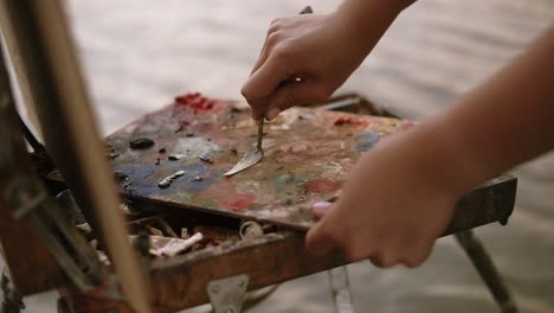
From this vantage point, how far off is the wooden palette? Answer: 1.24 meters from the camera.
